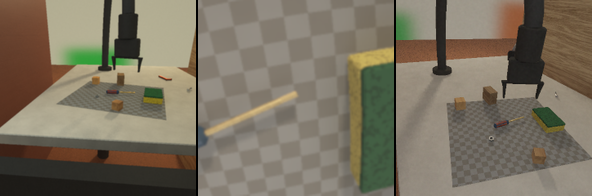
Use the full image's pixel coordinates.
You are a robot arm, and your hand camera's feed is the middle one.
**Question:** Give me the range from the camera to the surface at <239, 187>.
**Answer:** 21.5 cm.

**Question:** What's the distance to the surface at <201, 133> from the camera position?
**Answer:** 17.5 cm.

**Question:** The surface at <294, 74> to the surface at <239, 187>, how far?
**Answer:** 9.4 cm.

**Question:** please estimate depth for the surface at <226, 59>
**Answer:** 17.0 cm.

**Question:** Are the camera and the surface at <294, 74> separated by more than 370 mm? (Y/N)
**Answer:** N.

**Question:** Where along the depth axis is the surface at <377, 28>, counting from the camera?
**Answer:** 18.2 cm.

